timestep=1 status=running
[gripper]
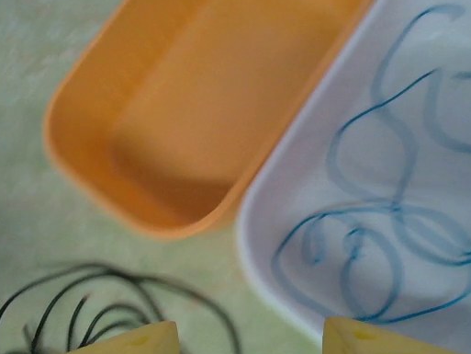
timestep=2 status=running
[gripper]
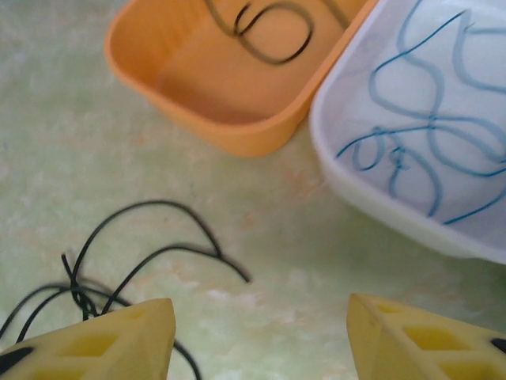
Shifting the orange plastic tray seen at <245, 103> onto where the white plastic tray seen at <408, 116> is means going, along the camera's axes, 13.3 centimeters to the right, 1.6 centimeters down and 1.9 centimeters back.
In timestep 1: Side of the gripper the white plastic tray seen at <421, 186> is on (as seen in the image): right
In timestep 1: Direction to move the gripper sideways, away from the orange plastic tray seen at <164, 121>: right.
